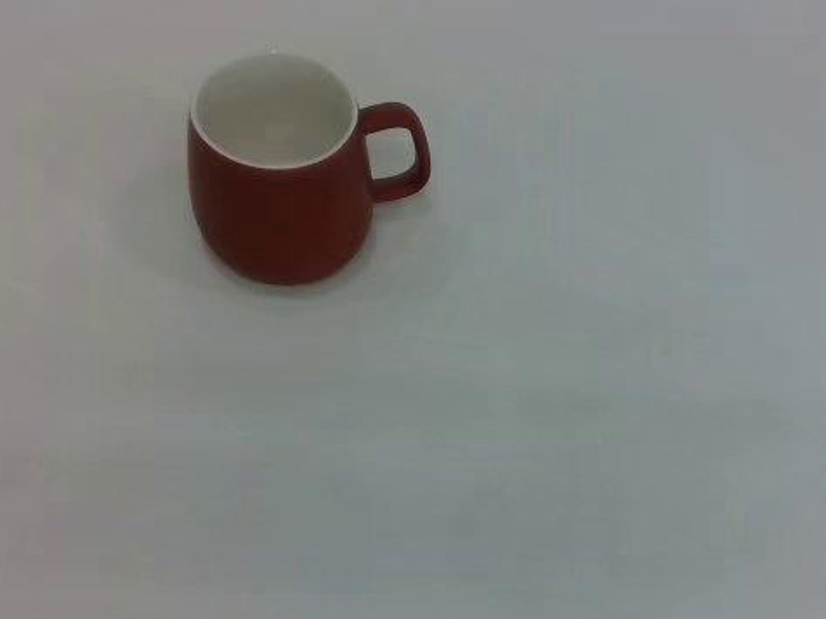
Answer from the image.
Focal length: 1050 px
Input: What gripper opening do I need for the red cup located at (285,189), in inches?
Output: 4.2 in.
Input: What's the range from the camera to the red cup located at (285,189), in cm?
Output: 49.6 cm.
